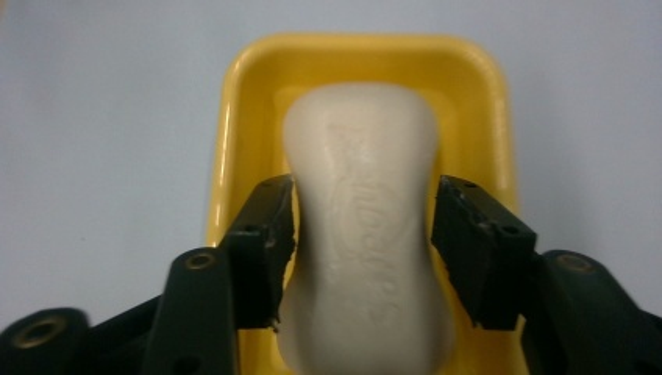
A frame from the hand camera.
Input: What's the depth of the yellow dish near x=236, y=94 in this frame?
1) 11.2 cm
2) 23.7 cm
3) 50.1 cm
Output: 1)
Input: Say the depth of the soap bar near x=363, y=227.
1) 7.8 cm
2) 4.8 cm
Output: 1)
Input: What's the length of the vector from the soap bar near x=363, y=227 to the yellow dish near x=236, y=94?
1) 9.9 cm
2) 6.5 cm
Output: 2)
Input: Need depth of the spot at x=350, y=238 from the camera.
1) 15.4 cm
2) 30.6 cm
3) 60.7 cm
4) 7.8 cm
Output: 4)
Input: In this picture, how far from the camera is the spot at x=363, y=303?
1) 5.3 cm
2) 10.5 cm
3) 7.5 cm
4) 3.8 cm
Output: 3)
